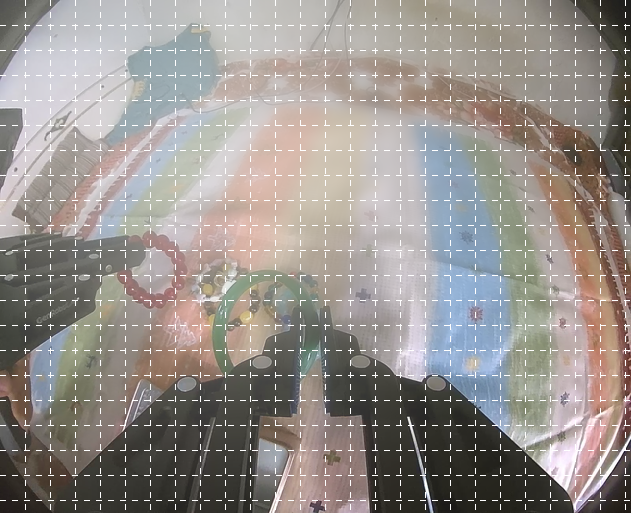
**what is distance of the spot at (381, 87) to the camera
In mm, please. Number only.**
550

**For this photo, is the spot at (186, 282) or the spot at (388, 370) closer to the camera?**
spot at (388, 370)

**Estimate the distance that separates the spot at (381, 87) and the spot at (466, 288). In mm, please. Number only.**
603

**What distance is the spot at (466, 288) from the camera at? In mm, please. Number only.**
247

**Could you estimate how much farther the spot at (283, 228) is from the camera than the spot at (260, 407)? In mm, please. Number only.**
243

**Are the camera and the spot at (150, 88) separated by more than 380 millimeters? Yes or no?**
yes

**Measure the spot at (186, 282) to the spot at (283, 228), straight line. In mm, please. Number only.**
142

